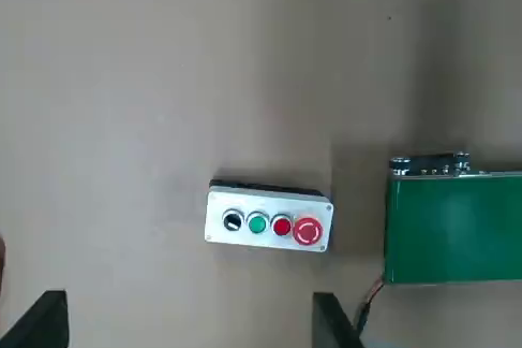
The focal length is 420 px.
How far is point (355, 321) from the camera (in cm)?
66.9
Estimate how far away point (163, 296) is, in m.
0.660
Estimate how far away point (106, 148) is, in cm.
61.1
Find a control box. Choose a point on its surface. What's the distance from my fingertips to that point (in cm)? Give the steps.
Where the fingertips would meet: at (193, 299), depth ≈ 15.6 cm
Control box: at (269, 218), depth ≈ 55.9 cm
Forward = object depth - fingertip depth = 55.9 - 15.6 = 40.3 cm
Right of the fingertips ≈ 8.1 cm
Down from the fingertips ≈ 2.3 cm
Total distance = √(forward² + right² + down²) = √(40.3² + 8.1² + 2.3²) = 41.2 cm
